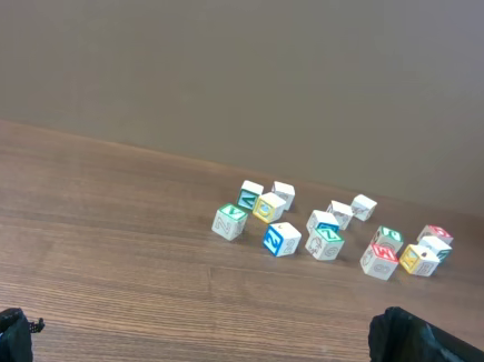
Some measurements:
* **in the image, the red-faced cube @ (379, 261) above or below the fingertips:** Above
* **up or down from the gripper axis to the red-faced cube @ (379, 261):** Down
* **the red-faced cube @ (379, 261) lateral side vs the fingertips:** Right
